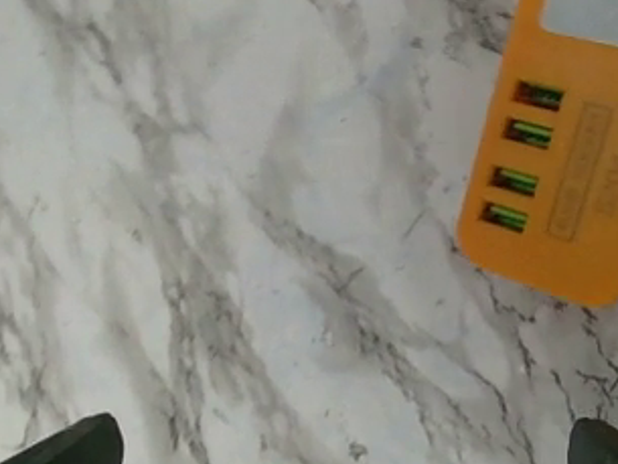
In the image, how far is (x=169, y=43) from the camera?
1.055 feet

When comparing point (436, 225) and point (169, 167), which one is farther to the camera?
point (169, 167)

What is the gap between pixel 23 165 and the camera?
15.05 inches

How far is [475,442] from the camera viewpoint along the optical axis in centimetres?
24.6

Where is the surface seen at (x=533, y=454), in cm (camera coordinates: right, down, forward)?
(6.9, 6.8, 23.4)

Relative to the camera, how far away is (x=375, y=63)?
0.868 feet

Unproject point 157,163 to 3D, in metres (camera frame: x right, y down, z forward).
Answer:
(-0.060, -0.026, 0.329)

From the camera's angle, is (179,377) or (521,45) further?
(179,377)

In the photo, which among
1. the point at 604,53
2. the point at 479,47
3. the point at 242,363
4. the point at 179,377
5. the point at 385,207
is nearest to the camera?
the point at 604,53

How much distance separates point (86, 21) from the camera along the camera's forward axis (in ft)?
1.15

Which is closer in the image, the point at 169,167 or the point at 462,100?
the point at 462,100

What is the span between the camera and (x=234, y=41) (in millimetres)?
301

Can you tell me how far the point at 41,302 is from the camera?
38.1 cm

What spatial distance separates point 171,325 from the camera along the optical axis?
32.9 centimetres

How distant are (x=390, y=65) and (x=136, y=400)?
18.0 centimetres

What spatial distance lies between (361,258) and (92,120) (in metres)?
0.15

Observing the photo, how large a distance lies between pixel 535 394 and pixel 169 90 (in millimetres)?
183

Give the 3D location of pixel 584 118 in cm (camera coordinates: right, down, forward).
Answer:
(6.7, -2.7, 19.2)

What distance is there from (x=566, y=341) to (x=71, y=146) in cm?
23.2

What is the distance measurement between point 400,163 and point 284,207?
0.165 ft

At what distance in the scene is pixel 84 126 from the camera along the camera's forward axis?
35.5 centimetres

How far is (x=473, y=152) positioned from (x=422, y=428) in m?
0.09

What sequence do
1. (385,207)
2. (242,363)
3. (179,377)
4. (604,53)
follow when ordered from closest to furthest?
(604,53) → (385,207) → (242,363) → (179,377)
